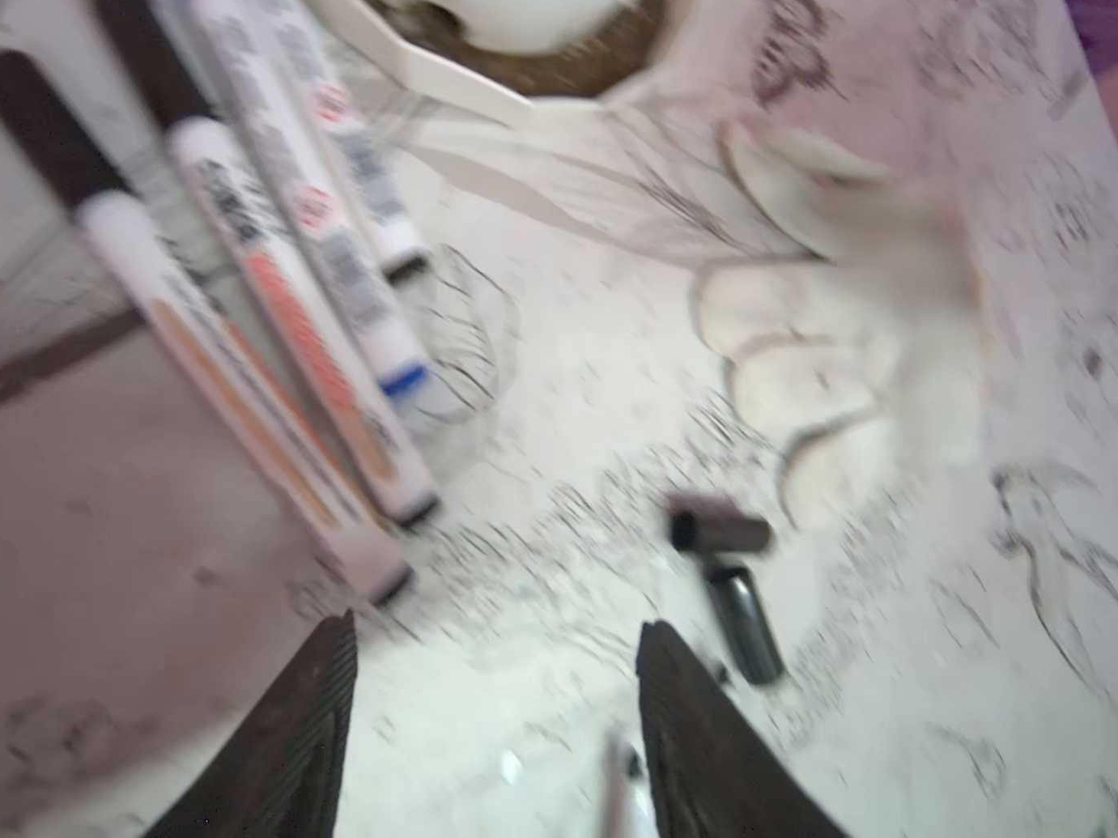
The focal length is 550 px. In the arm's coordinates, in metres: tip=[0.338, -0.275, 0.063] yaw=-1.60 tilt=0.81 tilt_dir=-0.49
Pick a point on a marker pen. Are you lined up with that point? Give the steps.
Marker pen: pixel (362, 552)
Where the gripper would land if lowered straight down: (407, 601)
Error right in the picture: about -0.013 m
Error up in the picture: about 0.012 m
Picture right, in the arm's axes = (cos(yaw), sin(yaw)) = (cos(-1.60), sin(-1.60)) = (-0.029, -1.000)
Picture up, in the arm's axes = (-sin(yaw), cos(yaw)) = (1.000, -0.029)
Move = error right * picture right + error up * picture up = -0.013 * (-0.029, -1.000) + 0.012 * (1.000, -0.029) = (0.012, 0.013) m
Target = tip + move = (0.338, -0.275) + (0.012, 0.013) = (0.350, -0.262) m
Distance to move = sqrt(0.012^2 + 0.013^2) = 0.018 m
Lined up (within 0.02 m)? 0.018 < 0.02, so yes
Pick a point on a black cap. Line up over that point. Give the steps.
Black cap: pixel (17, 91)
Where the gripper would land if lowered straight down: (407, 601)
Error right in the picture: about -0.090 m
Error up in the picture: about 0.101 m
Picture right, in the arm's axes = (cos(yaw), sin(yaw)) = (cos(-1.60), sin(-1.60)) = (-0.029, -1.000)
Picture up, in the arm's axes = (-sin(yaw), cos(yaw)) = (1.000, -0.029)
Move = error right * picture right + error up * picture up = -0.090 * (-0.029, -1.000) + 0.101 * (1.000, -0.029) = (0.104, 0.087) m
Target = tip + move = (0.338, -0.275) + (0.104, 0.087) = (0.442, -0.188) m
Distance to move = sqrt(0.104^2 + 0.087^2) = 0.136 m
Lined up before moving (within 0.02 m)? 0.136 >= 0.02, so no
